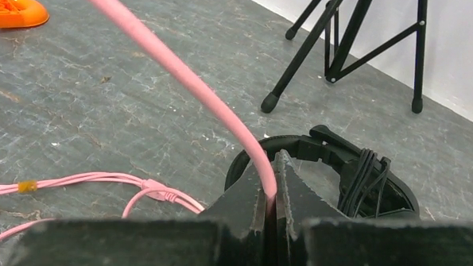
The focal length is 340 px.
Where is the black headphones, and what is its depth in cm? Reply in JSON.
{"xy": [365, 202], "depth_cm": 30.7}
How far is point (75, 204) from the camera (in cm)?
29.3
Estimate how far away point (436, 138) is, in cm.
53.6
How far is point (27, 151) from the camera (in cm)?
32.1
